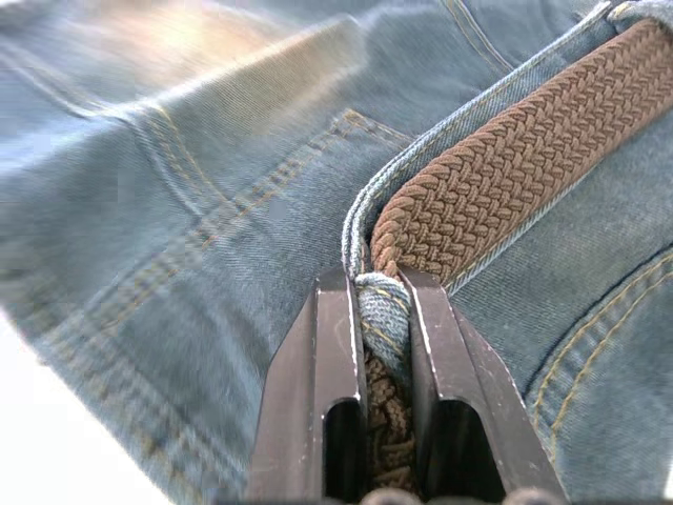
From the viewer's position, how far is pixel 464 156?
0.366ft

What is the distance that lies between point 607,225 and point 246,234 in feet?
0.385

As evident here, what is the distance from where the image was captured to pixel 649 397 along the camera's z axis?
11.0 cm

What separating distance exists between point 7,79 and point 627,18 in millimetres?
289

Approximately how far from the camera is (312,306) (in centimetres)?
7.2

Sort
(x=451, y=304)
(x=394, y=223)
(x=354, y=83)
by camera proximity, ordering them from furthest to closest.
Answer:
(x=354, y=83) → (x=394, y=223) → (x=451, y=304)

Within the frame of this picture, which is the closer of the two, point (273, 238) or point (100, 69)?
point (273, 238)

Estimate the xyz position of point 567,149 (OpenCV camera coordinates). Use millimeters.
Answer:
(73, -32, 129)

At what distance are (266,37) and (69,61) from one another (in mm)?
106

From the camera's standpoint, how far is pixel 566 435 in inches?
4.10

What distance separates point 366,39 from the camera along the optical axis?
218 millimetres

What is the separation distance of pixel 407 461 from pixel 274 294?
0.068 m

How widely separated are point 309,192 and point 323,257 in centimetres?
3.1

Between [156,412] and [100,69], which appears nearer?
[156,412]

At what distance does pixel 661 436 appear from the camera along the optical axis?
110mm

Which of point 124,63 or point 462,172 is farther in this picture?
point 124,63

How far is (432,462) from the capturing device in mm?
62

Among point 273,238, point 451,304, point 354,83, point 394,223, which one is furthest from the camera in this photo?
point 354,83

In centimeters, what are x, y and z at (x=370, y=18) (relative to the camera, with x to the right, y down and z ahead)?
(2.0, -13.1, 23.1)

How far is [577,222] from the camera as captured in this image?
129 mm

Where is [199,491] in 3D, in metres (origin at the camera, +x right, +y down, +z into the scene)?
(-0.033, 0.058, 0.098)

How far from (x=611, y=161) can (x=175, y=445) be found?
0.161m

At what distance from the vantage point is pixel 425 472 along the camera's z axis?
6.3 cm
